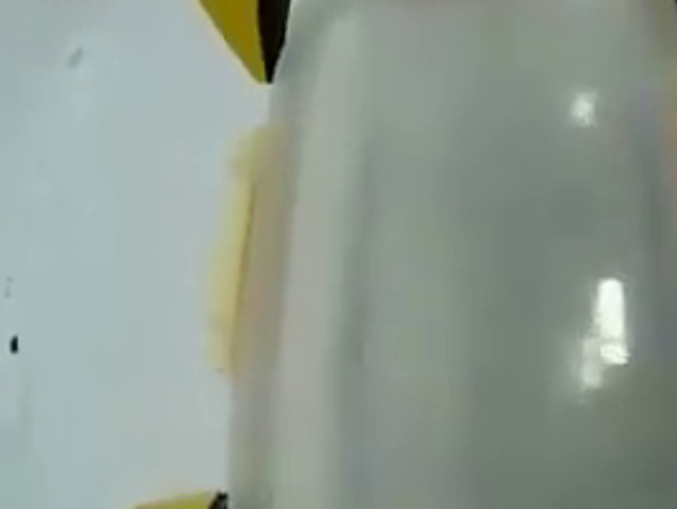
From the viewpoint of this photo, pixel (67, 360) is 26.8 cm away.
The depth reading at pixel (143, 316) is 24.6 cm.
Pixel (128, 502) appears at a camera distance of 22.4 cm.
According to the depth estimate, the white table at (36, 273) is 30.4 cm from the camera.
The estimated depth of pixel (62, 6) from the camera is 42.9 cm.
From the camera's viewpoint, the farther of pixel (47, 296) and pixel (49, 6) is pixel (49, 6).
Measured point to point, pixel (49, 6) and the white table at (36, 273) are 31.0 cm apart.
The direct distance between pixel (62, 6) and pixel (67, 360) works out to 34.8 cm.
